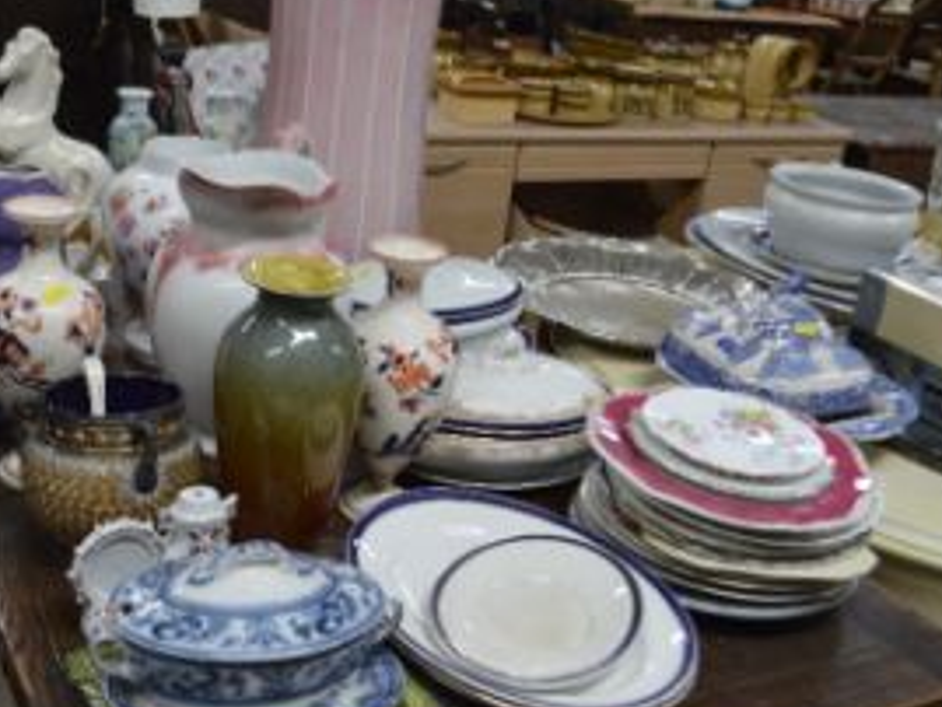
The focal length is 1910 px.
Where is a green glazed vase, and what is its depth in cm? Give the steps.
Location: (288, 400)
Opposite edges: (278, 540), (295, 257)
Size in the image = √((295 - 278)² + (540 - 257)²) = 284 px
Actual size ≈ 26.7 cm
Distance = focal length × actual size / size in the image = 1910 × 26.7 / 284 = 179.6 cm
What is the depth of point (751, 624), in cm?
185.7
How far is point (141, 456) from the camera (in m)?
1.804
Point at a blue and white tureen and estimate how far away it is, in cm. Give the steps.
Location: (243, 624)
Opposite edges: (92, 635), (393, 614)
Size in the image = √((393 - 92)² + (635 - 614)²) = 302 px
Actual size ≈ 25.5 cm
Distance = focal length × actual size / size in the image = 1910 × 25.5 / 302 = 161.3 cm
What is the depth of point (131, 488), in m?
1.807
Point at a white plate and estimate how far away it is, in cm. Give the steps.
Location: (492, 519)
Opposite edges: (358, 523), (681, 698)
Size in the image = √((681 - 358)² + (698 - 523)²) = 367 px
Actual size ≈ 35.5 cm
Distance = focal length × actual size / size in the image = 1910 × 35.5 / 367 = 184.8 cm
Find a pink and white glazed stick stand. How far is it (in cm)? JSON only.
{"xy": [355, 57], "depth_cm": 228.0}
